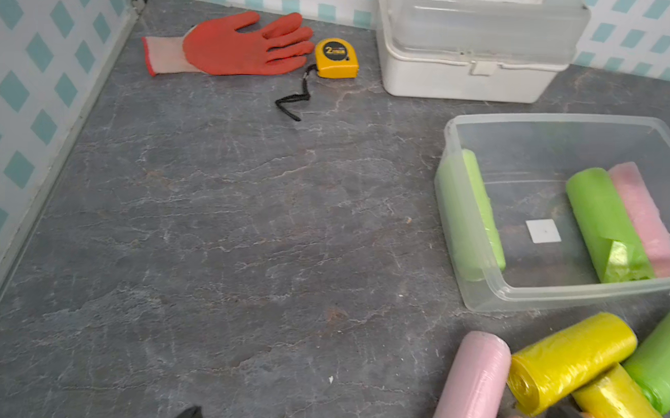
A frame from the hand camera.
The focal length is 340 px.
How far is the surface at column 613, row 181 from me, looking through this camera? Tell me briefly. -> 408 mm from the camera.
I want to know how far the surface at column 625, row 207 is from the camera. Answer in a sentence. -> It's 390 mm away.
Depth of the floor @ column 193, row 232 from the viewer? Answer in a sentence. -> I'd say 386 mm.
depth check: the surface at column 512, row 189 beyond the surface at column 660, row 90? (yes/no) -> No.
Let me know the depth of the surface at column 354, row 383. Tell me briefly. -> Looks like 317 mm.
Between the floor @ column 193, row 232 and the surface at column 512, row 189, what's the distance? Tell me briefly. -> roughly 395 mm
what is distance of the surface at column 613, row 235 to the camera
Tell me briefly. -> Maybe 364 mm.
